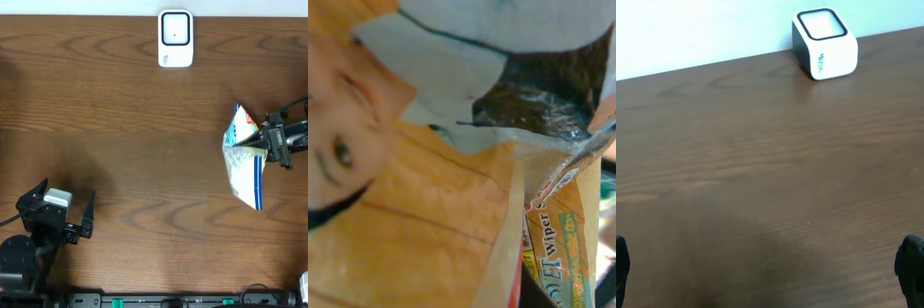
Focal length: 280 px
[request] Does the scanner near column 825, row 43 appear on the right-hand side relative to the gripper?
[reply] Yep
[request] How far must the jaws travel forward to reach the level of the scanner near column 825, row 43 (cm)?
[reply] About 40.3 centimetres
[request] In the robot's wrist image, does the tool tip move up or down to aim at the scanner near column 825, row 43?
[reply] Up
